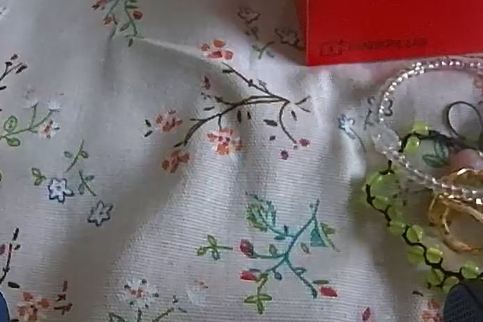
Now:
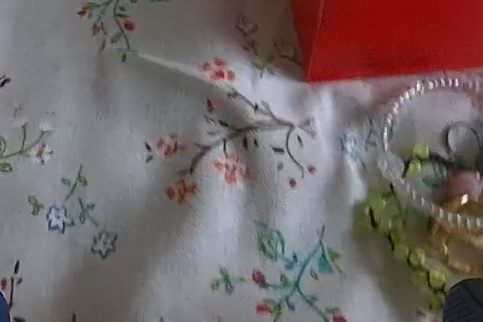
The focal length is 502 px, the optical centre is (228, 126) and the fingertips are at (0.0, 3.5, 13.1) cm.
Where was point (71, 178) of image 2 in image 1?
[73, 151]
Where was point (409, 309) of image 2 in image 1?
[406, 288]
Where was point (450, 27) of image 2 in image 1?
[446, 4]
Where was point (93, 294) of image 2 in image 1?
[85, 262]
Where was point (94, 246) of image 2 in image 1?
[90, 216]
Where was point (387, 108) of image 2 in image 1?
[385, 87]
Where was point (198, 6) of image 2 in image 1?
out of view
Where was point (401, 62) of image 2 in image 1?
[400, 44]
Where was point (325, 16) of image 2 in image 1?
out of view
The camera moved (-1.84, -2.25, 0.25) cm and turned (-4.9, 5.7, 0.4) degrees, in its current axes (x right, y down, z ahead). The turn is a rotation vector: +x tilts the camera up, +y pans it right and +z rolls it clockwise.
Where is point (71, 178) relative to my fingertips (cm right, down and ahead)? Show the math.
In image 1: (73, 151)
Lens distortion: small
With the camera's turn undone = (73, 151) rotated by (4.9, -5.7, -0.4) degrees = (17, 109)
Parallax in y = 109 − 178 = -69 px
Pixels from centre = 109 − 126 = -17 px
Depth = (focal length × move down − pixels from centre × move ahead) / parallax = (502 × (-2.25) − (-17) × 0.25) / (-69) = (-1129.5 − (-4.25)) / (-69) = -1125.25 / (-69) = 16.3 cm
Right of the camera ≈ -5.4 cm
Down from the camera ≈ 1.7 cm
From the fingertips = (right, down, depth) − fingertips = (-5.4, 1.7, 16.3) − (0.0, 3.5, 13.1) = (-5.4, -1.8, 3.2) cm
Between the fingers? no
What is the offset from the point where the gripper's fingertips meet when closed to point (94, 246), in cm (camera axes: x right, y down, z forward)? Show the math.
In image 1: (90, 216)
Lens distortion: small
With the camera's turn undone = (90, 216) rotated by (4.9, -5.7, -0.4) degrees = (37, 176)
Parallax in y = 176 − 246 = -70 px
Pixels from centre = 176 − 126 = 50 px
Depth = (focal length × move down − pixels from centre × move ahead) / parallax = (502 × (-2.25) − 50 × 0.25) / (-70) = (-1129.5 − 12.5) / (-70) = -1142 / (-70) = 16.3 cm
Right of the camera ≈ -4.6 cm
Down from the camera ≈ 4.1 cm
From the fingertips = (right, down, depth) − fingertips = (-4.6, 4.1, 16.3) − (0.0, 3.5, 13.1) = (-4.6, 0.6, 3.2) cm
Between the fingers? no
